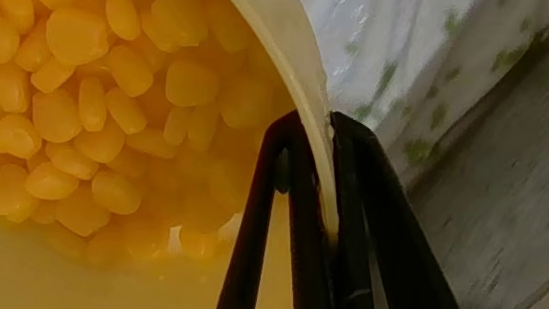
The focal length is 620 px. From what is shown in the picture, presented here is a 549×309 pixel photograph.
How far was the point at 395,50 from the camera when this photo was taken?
411 millimetres

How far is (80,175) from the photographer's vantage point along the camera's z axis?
17.2cm

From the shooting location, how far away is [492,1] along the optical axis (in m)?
0.40

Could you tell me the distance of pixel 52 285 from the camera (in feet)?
0.61

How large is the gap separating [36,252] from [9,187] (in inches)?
0.92

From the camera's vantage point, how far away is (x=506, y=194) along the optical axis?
325mm

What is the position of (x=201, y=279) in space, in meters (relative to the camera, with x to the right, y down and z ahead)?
(-0.021, 0.036, 0.179)

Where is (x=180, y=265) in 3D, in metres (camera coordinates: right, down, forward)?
(-0.028, 0.033, 0.183)

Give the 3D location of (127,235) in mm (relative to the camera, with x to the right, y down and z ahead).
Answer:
(-43, 24, 183)

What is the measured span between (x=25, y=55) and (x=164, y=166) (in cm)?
4.6

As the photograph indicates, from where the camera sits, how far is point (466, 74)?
41.6 centimetres

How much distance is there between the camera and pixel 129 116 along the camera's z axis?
16.0cm

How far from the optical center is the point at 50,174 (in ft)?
0.57

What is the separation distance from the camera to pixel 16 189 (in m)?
0.18
